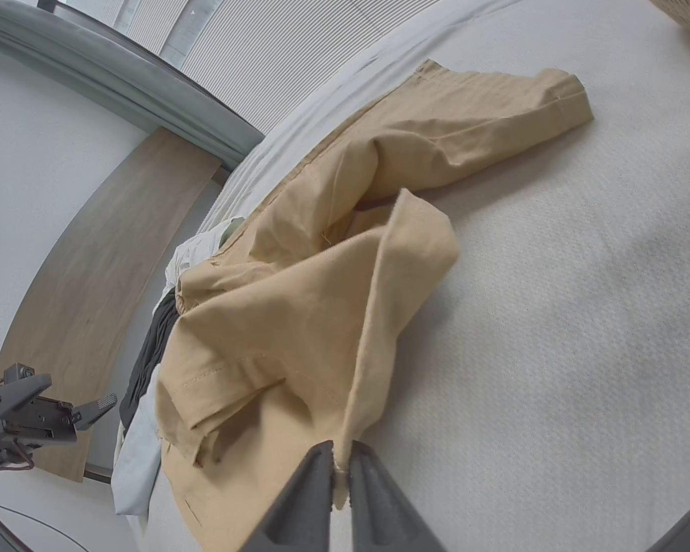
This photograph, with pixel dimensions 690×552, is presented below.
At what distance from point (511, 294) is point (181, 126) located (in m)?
1.482

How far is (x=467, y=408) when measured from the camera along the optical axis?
0.079m

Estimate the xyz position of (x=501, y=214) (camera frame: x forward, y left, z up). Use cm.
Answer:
(10.6, -7.0, 2.9)

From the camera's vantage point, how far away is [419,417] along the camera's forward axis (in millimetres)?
89

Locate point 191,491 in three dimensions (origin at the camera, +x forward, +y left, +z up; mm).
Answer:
(155, 133, -181)

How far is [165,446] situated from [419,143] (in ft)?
1.197

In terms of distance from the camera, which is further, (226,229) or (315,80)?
(315,80)

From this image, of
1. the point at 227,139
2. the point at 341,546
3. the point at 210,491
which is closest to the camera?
the point at 341,546

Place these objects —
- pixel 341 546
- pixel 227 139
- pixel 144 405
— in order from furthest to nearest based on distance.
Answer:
pixel 227 139 → pixel 144 405 → pixel 341 546

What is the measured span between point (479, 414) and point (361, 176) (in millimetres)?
110

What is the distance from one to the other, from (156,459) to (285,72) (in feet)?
4.461

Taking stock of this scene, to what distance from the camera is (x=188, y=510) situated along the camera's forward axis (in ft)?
0.488

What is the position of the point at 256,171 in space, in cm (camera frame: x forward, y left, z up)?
(66.3, 23.7, 28.6)

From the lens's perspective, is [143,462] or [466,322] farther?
[143,462]

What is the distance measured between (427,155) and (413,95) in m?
0.176

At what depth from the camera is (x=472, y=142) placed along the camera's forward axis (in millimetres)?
108

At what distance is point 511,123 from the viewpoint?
0.097 meters

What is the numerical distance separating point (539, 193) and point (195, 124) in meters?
1.421

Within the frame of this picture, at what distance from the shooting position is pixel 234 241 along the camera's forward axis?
0.409 metres

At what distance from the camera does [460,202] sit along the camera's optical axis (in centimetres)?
12.4

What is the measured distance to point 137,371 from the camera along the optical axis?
1.364ft

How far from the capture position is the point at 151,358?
1.268 feet

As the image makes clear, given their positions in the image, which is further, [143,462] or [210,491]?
[143,462]
